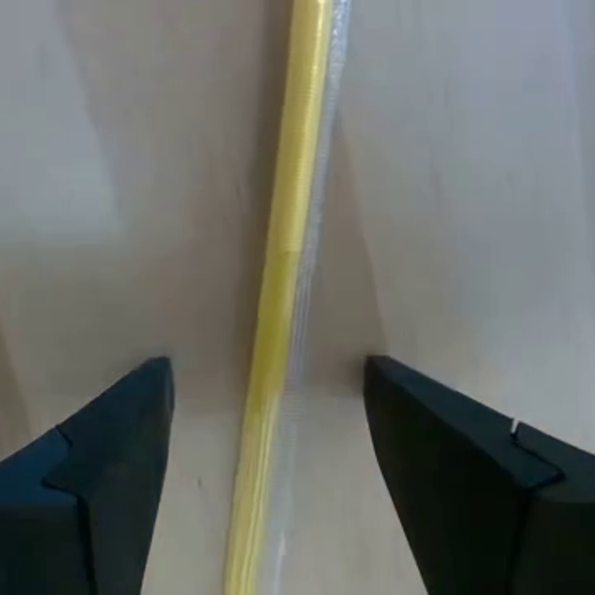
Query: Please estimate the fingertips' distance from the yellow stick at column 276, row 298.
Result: 0.8 in.
